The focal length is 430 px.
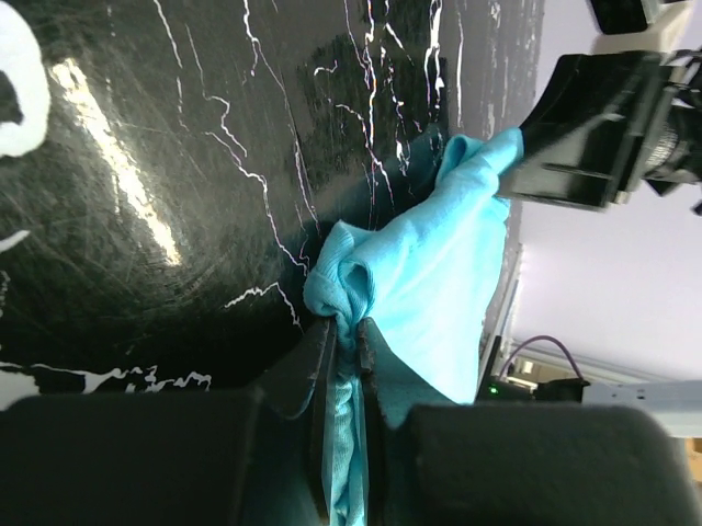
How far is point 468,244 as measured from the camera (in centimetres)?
25.3

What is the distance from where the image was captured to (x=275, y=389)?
3.17 inches

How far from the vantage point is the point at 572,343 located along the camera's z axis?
904 millimetres

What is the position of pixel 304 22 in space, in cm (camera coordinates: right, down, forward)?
(-1.3, -6.5, 11.2)

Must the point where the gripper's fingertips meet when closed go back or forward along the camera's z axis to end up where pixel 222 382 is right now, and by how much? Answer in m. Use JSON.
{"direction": "back", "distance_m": 0.039}

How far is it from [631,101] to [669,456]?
0.297 m

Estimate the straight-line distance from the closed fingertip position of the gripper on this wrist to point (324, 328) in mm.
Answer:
26

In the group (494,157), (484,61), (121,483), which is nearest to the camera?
(121,483)

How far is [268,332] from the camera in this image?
0.124 metres

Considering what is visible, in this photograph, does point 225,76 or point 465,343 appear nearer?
point 225,76

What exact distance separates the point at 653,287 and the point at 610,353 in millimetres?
193

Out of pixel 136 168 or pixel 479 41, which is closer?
pixel 136 168

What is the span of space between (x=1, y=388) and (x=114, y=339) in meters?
0.019

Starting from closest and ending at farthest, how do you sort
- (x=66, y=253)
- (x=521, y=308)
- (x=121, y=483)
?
(x=121, y=483), (x=66, y=253), (x=521, y=308)

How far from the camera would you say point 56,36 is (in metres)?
0.062

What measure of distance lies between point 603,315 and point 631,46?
0.677 m

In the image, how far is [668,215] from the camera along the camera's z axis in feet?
2.146

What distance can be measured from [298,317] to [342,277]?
20 mm

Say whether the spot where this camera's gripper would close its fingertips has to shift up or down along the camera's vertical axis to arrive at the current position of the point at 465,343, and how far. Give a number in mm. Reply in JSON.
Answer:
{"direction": "down", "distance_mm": 30}

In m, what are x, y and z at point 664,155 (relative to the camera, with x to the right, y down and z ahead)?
(0.218, -0.079, 0.296)

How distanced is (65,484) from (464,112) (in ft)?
0.917

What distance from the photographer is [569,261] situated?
0.790 meters

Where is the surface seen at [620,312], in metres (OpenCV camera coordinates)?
(0.511, 0.087, 0.809)

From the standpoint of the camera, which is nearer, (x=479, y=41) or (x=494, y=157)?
(x=494, y=157)

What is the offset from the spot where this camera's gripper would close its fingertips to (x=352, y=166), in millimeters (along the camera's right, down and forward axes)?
(2, -55, 1)

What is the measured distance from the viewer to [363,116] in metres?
0.151

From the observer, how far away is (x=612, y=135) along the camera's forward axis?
26.3 cm
